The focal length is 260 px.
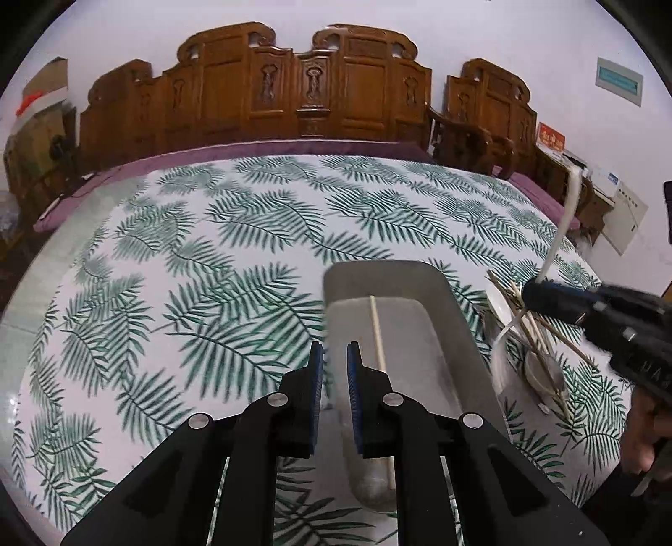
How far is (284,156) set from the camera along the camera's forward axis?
1.939 ft

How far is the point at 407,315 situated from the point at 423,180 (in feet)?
1.348

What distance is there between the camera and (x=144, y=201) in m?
0.427

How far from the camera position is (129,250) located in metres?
0.317

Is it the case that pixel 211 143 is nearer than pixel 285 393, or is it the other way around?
pixel 285 393

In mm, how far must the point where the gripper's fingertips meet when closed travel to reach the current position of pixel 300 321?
133

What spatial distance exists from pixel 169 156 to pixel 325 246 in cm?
117.3

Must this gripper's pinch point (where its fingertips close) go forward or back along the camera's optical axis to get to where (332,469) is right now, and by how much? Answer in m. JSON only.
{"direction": "forward", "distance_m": 0.033}

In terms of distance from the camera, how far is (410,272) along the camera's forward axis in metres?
0.260

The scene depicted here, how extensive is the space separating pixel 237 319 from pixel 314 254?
0.131 meters

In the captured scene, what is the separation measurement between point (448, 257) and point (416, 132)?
43.35 inches

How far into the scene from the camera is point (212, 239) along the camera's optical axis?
0.342 m

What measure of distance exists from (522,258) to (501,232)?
7.7cm

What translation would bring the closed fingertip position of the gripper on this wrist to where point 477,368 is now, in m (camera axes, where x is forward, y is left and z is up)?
(0.054, -0.118, -0.034)

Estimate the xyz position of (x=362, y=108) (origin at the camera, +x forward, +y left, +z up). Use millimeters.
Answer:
(1043, -130, 868)

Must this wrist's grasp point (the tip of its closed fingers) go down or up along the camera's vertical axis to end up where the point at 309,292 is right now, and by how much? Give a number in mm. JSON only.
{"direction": "up", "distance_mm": 27}

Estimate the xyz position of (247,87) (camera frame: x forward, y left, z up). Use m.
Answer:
(0.923, 0.425, 0.955)

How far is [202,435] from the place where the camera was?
0.197 feet

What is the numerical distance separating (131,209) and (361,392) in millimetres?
578

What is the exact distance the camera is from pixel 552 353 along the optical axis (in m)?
0.236

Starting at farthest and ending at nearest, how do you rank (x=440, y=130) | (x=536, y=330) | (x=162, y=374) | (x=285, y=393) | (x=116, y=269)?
(x=440, y=130), (x=116, y=269), (x=536, y=330), (x=162, y=374), (x=285, y=393)

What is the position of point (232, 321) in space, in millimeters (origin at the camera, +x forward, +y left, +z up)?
(252, 107, -36)

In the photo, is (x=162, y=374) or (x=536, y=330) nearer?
(x=162, y=374)

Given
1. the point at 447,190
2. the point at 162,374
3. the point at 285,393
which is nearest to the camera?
the point at 285,393

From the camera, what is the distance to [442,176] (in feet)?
1.934

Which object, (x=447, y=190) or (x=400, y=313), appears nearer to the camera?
(x=400, y=313)

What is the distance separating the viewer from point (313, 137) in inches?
43.28
